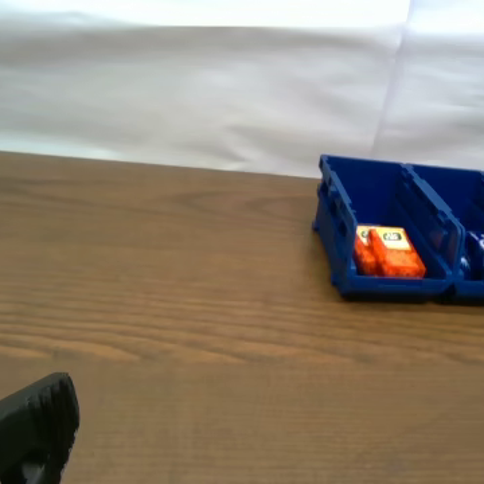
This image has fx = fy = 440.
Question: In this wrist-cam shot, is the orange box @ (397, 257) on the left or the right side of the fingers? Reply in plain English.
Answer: In this image, the orange box @ (397, 257) sits on the gripper's right.

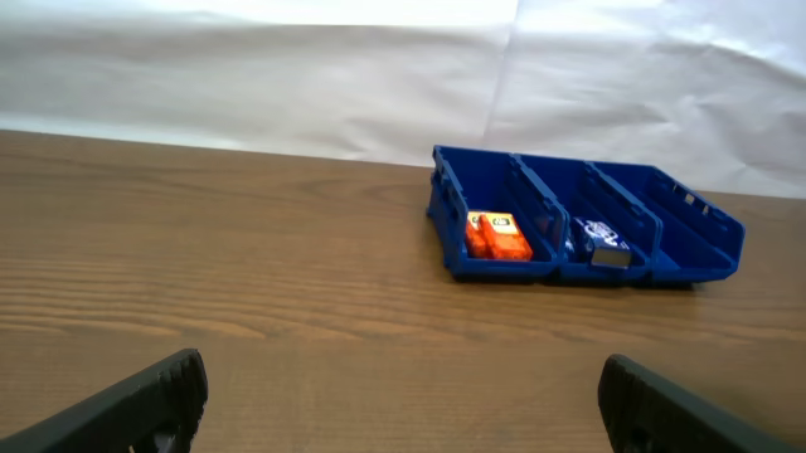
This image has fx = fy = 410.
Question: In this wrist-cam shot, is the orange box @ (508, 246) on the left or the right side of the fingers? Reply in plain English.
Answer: In this image, the orange box @ (508, 246) sits on the gripper's right.

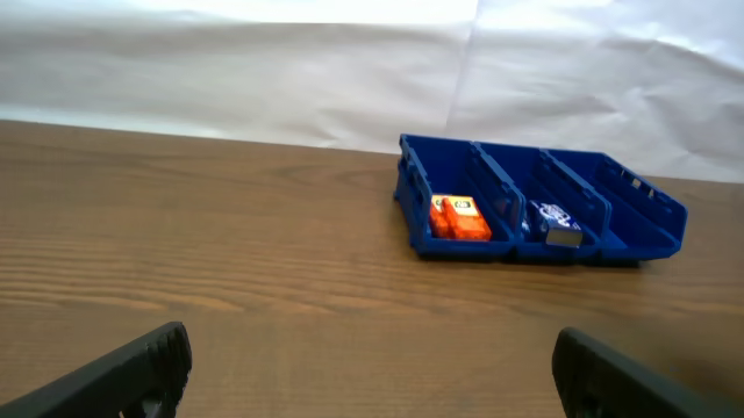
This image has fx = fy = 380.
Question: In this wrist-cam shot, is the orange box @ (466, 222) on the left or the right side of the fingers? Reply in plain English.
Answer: In this image, the orange box @ (466, 222) sits on the gripper's right.

